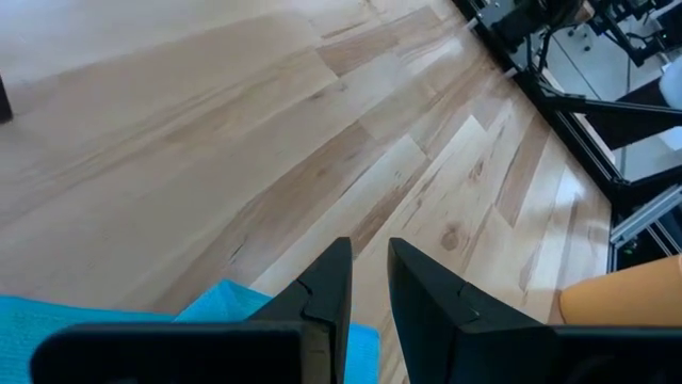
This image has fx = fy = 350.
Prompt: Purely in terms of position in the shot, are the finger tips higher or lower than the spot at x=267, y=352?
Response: higher

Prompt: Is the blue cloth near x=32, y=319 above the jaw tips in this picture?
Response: no

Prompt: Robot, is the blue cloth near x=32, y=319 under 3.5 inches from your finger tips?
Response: no

